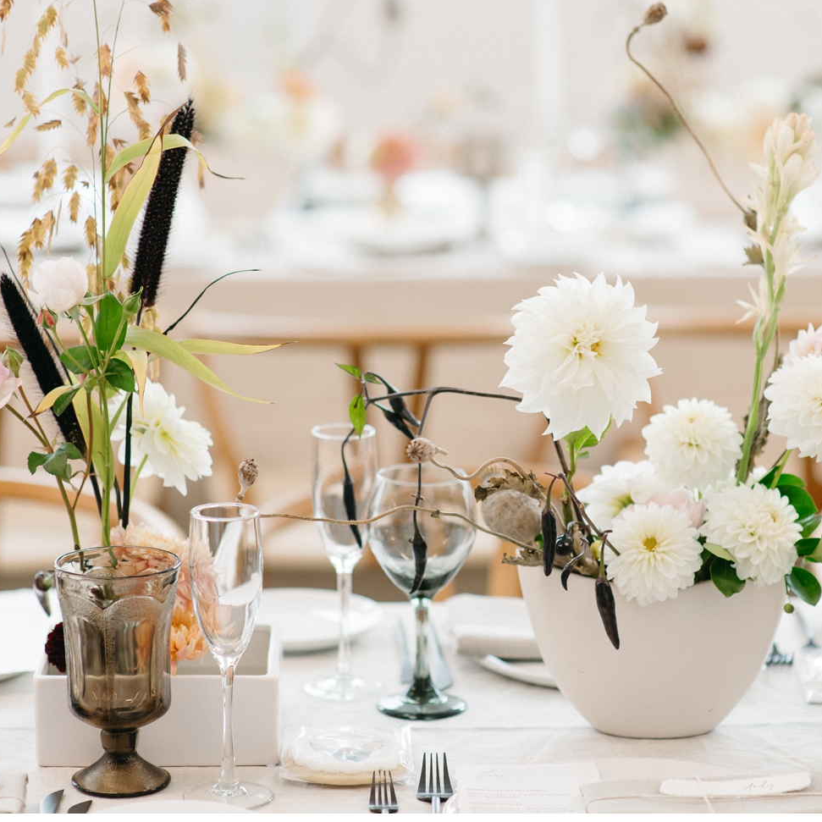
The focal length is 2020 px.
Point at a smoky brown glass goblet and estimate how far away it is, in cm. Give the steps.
Pixel: (118, 656)
Edge pixels: (116, 547), (121, 796)
Size in the image = √((121 − 116)² + (796 − 547)²) = 249 px
Real size ≈ 17.3 cm
Depth = focal length × real size / size in the image = 2020 × 17.3 / 249 = 140.3 cm
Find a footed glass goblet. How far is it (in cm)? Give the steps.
Pixel: (422, 563)
Edge pixels: (419, 464), (422, 718)
Size in the image = √((422 − 419)² + (718 − 464)²) = 254 px
Real size ≈ 19.8 cm
Depth = focal length × real size / size in the image = 2020 × 19.8 / 254 = 157.5 cm
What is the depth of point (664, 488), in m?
1.514
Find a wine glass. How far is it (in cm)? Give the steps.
Pixel: (228, 621)
Edge pixels: (225, 502), (233, 804)
Size in the image = √((233 − 225)² + (804 − 502)²) = 302 px
Real size ≈ 20.8 cm
Depth = focal length × real size / size in the image = 2020 × 20.8 / 302 = 139.1 cm
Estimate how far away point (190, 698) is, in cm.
148.8
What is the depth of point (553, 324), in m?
1.385
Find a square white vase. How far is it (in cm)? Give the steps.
Pixel: (180, 718)
Edge pixels: (35, 730), (277, 700)
Size in the image = √((277 − 35)² + (730 − 700)²) = 244 px
Real size ≈ 17.9 cm
Depth = focal length × real size / size in the image = 2020 × 17.9 / 244 = 148.2 cm
